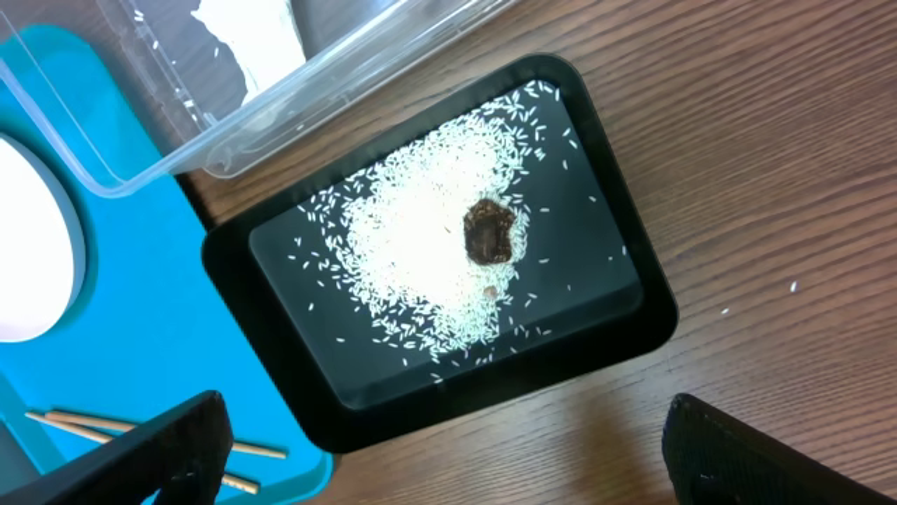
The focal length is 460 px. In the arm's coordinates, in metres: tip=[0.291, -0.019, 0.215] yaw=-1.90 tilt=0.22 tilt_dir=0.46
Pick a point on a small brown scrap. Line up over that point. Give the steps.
Small brown scrap: at (488, 230)
Where the gripper would land: (497, 213)
Error right in the picture ≈ -0.005 m
Error up in the picture ≈ -0.012 m
Picture right, in the arm's axes = (cos(yaw), sin(yaw)) = (cos(-1.90), sin(-1.90)) = (-0.323, -0.946)
Picture up, in the arm's axes = (-sin(yaw), cos(yaw)) = (0.946, -0.323)
Move = error right · picture right + error up · picture up = -0.005 · (-0.323, -0.946) + (-0.012) · (0.946, -0.323) = (-0.010, 0.009) m
Target = tip + move = (0.291, -0.019) + (-0.010, 0.009) = (0.281, -0.010) m
Length of the move = √((-0.010)² + 0.009²) = 0.013 m
Lined up already (within 0.02 m)? 0.013 < 0.02, so yes
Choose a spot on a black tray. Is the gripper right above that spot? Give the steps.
Black tray: at (615, 330)
Where the gripper would land: (497, 213)
Error right in the picture ≈ 0.084 m
Error up in the picture ≈ -0.078 m
Picture right, in the arm's axes = (cos(yaw), sin(yaw)) = (cos(-1.90), sin(-1.90)) = (-0.323, -0.946)
Picture up, in the arm's axes = (-sin(yaw), cos(yaw)) = (0.946, -0.323)
Move = error right · picture right + error up · picture up = 0.084 · (-0.323, -0.946) + (-0.078) · (0.946, -0.323) = (-0.101, -0.054) m
Target = tip + move = (0.291, -0.019) + (-0.101, -0.054) = (0.190, -0.073) m
Length of the move = √((-0.101)² + (-0.054)²) = 0.115 m
Lined up (within 0.02 m)? 0.115 ≥ 0.02, so no
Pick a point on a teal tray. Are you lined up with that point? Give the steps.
Teal tray: at (126, 349)
Where the gripper would land: (497, 213)
Error right in the picture ≈ -0.320 m
Error up in the picture ≈ -0.135 m
Picture right, in the arm's axes = (cos(yaw), sin(yaw)) = (cos(-1.90), sin(-1.90)) = (-0.323, -0.946)
Picture up, in the arm's axes = (-sin(yaw), cos(yaw)) = (0.946, -0.323)
Move = error right · picture right + error up · picture up = -0.320 · (-0.323, -0.946) + (-0.135) · (0.946, -0.323) = (-0.024, 0.346) m
Target = tip + move = (0.291, -0.019) + (-0.024, 0.346) = (0.267, 0.327) m
Length of the move = √((-0.024)² + 0.346²) = 0.347 m
Lined up (within 0.02 m)? 0.347 ≥ 0.02, so no
